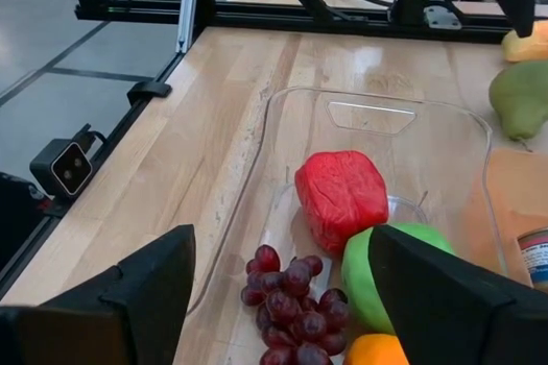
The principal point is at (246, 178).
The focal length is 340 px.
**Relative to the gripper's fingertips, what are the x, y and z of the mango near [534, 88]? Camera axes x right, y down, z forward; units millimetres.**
[295, -115, 248]

